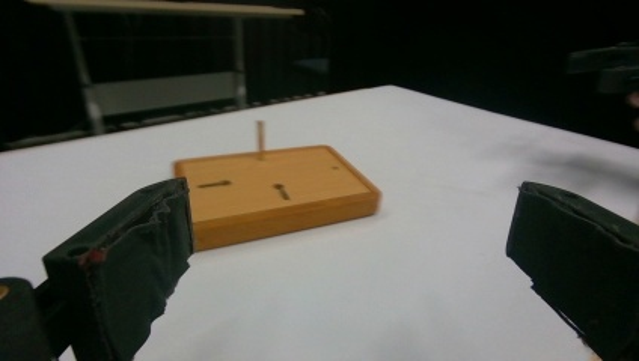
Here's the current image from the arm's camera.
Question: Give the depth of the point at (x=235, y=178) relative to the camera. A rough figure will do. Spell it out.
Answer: thirty centimetres

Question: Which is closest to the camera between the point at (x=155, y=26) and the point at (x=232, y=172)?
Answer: the point at (x=232, y=172)

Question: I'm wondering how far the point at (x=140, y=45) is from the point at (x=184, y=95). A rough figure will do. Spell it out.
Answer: thirty-two centimetres

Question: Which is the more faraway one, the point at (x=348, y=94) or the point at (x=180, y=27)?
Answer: the point at (x=180, y=27)

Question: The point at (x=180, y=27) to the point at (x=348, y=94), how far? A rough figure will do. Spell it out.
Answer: one hundred fifty-three centimetres

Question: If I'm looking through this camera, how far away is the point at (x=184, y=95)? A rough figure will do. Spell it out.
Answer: one hundred eighty centimetres

